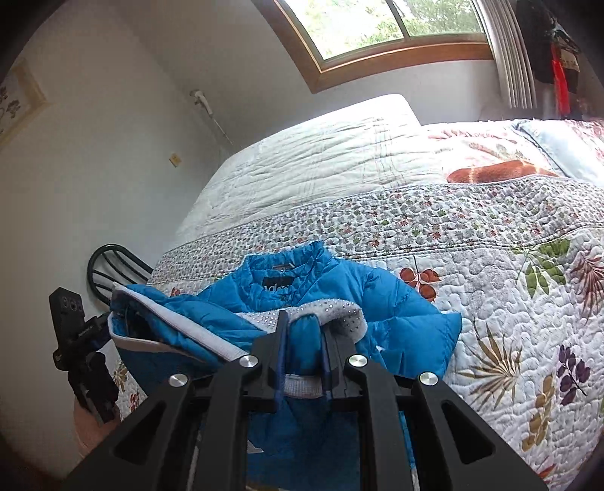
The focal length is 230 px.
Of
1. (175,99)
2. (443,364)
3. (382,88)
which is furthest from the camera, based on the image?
(175,99)

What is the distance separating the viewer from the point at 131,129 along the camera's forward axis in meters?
1.109

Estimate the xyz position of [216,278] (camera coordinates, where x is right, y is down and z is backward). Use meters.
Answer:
(-0.201, 0.049, -0.523)

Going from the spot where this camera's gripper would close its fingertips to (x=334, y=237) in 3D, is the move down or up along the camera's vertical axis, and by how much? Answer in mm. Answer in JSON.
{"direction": "up", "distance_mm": 73}

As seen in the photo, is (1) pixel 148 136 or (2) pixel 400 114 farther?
(1) pixel 148 136

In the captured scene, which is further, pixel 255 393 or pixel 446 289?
pixel 446 289

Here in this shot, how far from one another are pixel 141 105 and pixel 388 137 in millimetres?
1760

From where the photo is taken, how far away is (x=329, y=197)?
1.616 feet

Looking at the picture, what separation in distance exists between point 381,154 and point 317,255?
33.3cm

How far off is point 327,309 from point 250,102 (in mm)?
1892

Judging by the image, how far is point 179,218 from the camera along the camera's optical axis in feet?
4.941

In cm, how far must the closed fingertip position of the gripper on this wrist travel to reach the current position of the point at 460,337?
21.5

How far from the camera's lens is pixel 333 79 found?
1.283 meters

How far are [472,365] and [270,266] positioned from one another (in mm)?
365

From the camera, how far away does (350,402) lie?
6.4 cm

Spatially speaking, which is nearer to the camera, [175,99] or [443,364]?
[443,364]

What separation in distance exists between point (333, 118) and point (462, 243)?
775mm

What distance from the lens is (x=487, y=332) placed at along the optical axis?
197 millimetres

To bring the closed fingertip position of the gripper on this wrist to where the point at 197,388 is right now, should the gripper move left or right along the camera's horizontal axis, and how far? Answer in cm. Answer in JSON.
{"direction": "left", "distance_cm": 3.8}

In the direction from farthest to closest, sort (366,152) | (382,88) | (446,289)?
(382,88) > (366,152) > (446,289)

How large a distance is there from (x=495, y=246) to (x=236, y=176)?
0.919 metres

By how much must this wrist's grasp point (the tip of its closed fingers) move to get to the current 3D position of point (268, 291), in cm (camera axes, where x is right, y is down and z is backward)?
(-5.8, 2.2, -26.7)

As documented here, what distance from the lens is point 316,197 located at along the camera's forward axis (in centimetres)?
51.7

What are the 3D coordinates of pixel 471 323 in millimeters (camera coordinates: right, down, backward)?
(205, 80, -217)

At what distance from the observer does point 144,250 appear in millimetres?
1247

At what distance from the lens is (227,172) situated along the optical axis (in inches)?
40.38

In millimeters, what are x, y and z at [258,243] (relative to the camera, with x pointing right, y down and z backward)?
(-97, -31, -517)
